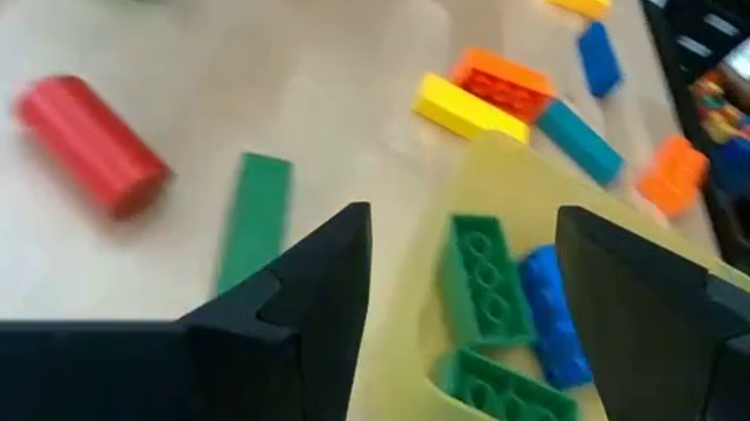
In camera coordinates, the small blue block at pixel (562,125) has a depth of three hundred sixty-six millimetres.
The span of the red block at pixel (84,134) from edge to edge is twenty-seven millimetres.
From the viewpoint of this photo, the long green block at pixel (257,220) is two hundred twenty-eight millimetres away.
